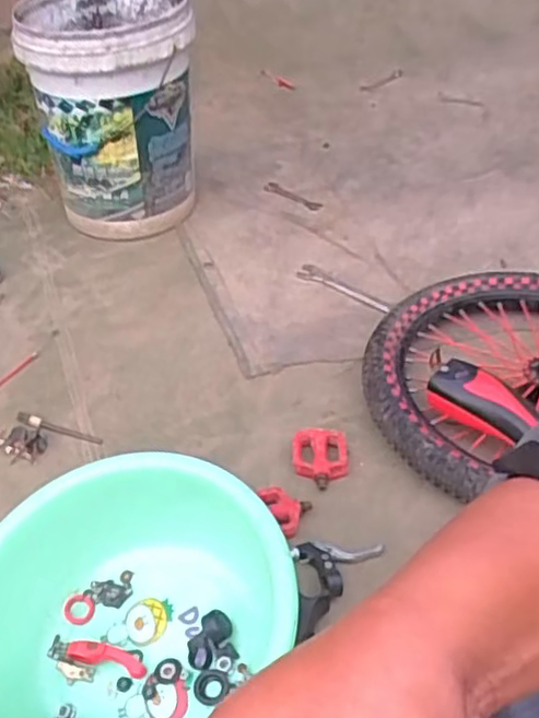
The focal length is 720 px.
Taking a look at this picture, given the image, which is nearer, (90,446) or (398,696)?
(398,696)

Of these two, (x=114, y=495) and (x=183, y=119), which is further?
(x=183, y=119)

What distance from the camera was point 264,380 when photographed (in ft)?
3.820

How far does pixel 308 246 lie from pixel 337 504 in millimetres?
639

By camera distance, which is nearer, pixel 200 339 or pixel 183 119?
pixel 200 339

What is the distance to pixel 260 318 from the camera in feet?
4.145

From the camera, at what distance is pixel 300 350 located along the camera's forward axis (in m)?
1.205

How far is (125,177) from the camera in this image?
137.4 centimetres

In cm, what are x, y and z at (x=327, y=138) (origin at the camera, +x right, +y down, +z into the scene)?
(13.1, -51.0, 182.0)

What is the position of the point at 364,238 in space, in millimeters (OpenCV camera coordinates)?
(177, -221, 1439)

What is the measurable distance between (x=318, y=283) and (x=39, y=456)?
23.97 inches

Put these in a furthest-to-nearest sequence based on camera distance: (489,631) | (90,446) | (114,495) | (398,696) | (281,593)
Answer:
1. (90,446)
2. (114,495)
3. (281,593)
4. (489,631)
5. (398,696)

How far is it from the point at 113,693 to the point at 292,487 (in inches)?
14.21

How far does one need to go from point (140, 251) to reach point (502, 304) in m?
0.664

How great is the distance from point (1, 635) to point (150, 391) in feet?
1.519

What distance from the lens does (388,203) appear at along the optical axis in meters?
1.536

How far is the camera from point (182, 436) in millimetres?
1025

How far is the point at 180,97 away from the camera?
137.2 centimetres

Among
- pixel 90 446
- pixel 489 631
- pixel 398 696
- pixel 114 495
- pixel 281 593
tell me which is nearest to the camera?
pixel 398 696

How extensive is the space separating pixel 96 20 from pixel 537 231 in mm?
919

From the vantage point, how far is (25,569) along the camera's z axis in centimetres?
76.0

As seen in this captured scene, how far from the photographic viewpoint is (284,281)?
1.363 metres

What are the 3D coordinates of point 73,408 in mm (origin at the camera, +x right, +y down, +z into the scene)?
(-296, 74, 1075)
